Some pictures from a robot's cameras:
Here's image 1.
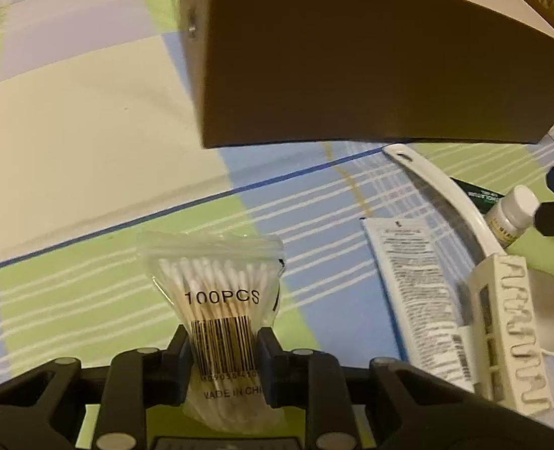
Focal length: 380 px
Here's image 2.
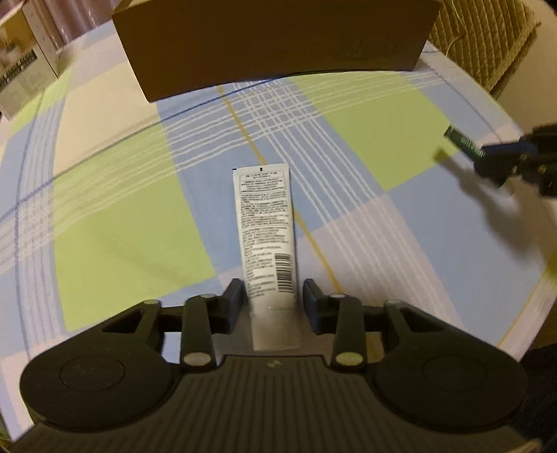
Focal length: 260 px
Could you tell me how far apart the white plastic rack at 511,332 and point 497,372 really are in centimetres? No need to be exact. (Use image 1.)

Looks like 2 centimetres.

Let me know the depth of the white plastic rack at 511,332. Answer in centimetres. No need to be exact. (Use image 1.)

14 centimetres.

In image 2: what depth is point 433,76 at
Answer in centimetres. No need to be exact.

Looks like 25 centimetres.

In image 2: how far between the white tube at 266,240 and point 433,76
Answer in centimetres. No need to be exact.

roughly 31 centimetres

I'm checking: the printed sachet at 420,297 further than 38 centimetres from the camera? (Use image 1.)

no

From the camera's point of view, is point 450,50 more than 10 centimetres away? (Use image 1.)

yes

